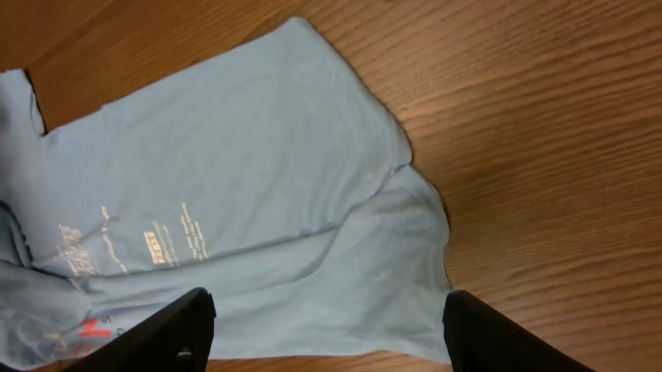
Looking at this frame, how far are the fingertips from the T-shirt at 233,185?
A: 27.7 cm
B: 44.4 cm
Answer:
A
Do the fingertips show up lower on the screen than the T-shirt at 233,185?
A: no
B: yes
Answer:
B
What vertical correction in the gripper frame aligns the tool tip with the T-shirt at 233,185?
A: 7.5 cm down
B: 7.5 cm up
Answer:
A
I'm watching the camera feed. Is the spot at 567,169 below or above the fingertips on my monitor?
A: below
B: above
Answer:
B
